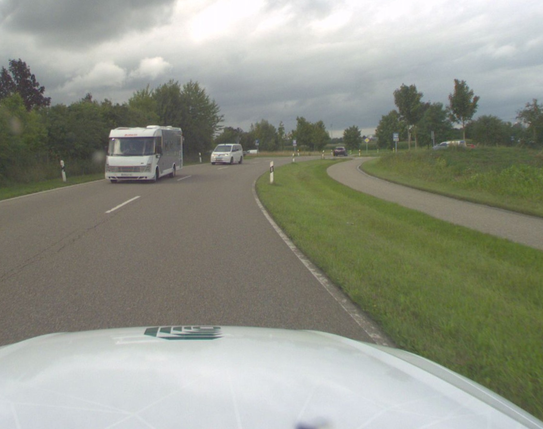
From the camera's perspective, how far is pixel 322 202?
14.1 m

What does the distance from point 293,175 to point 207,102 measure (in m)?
28.8

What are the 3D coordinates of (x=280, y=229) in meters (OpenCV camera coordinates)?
(0.08, 0.26, 9.30)

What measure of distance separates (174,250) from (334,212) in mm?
5711

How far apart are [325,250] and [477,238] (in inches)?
117

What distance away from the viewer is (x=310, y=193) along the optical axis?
17.3 m

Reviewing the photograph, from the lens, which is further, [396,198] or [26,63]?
[26,63]

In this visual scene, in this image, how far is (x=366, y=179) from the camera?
2529 centimetres

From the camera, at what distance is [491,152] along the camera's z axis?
167 ft

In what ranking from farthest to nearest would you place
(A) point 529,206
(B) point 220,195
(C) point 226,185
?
(C) point 226,185, (B) point 220,195, (A) point 529,206

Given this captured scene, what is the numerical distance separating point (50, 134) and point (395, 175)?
61.9 feet

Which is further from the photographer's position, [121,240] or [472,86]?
[472,86]

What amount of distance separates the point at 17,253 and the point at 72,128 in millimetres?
22805

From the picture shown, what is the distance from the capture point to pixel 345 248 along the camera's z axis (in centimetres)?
747

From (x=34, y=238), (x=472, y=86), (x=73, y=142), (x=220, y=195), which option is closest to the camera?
(x=34, y=238)

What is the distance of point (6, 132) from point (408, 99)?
129 ft

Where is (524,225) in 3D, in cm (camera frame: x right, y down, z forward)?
(491, 13, 1080)

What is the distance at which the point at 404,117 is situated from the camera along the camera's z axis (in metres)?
49.3

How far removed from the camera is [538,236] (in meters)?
9.63

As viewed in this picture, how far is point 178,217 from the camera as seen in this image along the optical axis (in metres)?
10.3

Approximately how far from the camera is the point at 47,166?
2209 centimetres

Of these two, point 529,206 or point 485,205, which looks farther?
point 485,205

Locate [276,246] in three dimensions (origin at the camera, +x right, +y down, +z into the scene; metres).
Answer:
(0.01, 0.47, 7.73)
